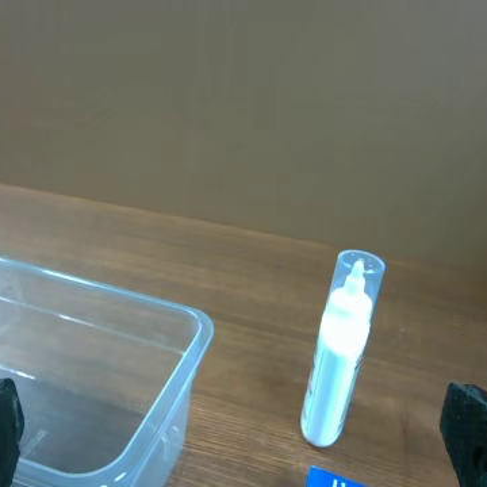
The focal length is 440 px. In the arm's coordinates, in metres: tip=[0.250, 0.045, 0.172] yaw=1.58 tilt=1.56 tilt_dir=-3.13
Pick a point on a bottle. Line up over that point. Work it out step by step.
Bottle: at (357, 279)
Where the gripper would land: below the image
Offset right in the image ≈ 0.076 m
Offset up in the image ≈ 0.163 m
Image right, in the arm's axes = (cos(yaw), sin(yaw)) = (cos(1.58), sin(1.58)) = (-0.009, 1.000)
Image up, in the arm's axes = (-sin(yaw), cos(yaw)) = (-1.000, -0.009)
Move = offset right · image right + offset up · image up = 0.076 · (-0.009, 1.000) + 0.163 · (-1.000, -0.009) = (-0.164, 0.075) m
New position = tip + move = (0.250, 0.045) + (-0.164, 0.075) = (0.086, 0.120) m
Distance to move = √((-0.164)² + 0.075²) = 0.180 m
Lined up before moving (within 0.02 m)? 0.180 ≥ 0.02, so no
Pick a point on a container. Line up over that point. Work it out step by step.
Container: at (99, 346)
Where the gripper would land: below the image
Offset right in the image ≈ -0.085 m
Offset up in the image ≈ 0.169 m
Image right, in the arm's axes = (cos(yaw), sin(yaw)) = (cos(1.58), sin(1.58)) = (-0.009, 1.000)
Image up, in the arm's axes = (-sin(yaw), cos(yaw)) = (-1.000, -0.009)
Move = offset right · image right + offset up · image up = -0.085 · (-0.009, 1.000) + 0.169 · (-1.000, -0.009) = (-0.168, -0.087) m
New position = tip + move = (0.250, 0.045) + (-0.168, -0.087) = (0.082, -0.042) m
Distance to move = √((-0.168)² + (-0.087)²) = 0.189 m
Lined up before moving (within 0.02 m)? 0.189 ≥ 0.02, so no
